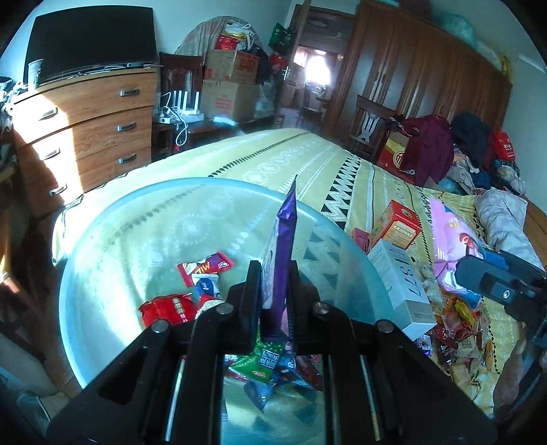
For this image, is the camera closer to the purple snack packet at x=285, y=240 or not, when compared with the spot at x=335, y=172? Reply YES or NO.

YES

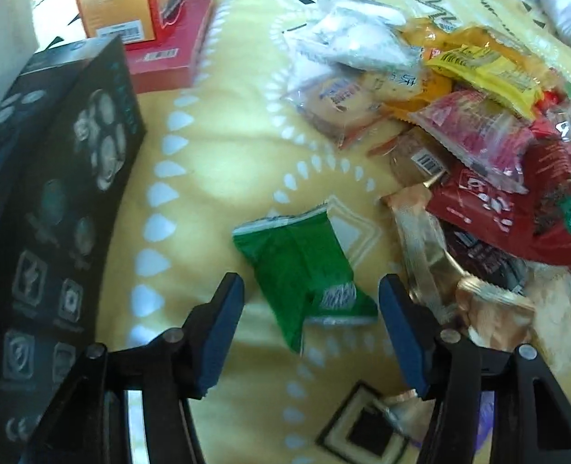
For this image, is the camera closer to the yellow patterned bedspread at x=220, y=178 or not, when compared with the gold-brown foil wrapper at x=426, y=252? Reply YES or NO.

NO

